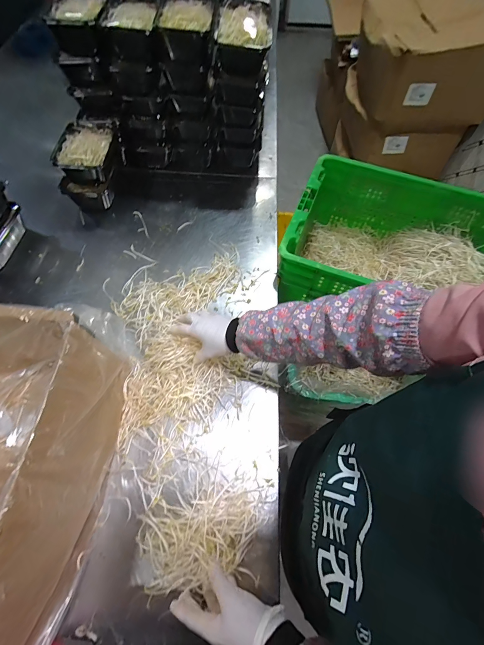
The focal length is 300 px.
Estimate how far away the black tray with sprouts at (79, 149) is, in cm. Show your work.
Endpoints: (52, 154), (116, 154)
Real size ≈ 15.9 cm
Size in the image = 116 - 52 = 64 px
Distance from the camera = focal length × real size / size in the image = 300 × 15.9 / 64 = 74.5 cm
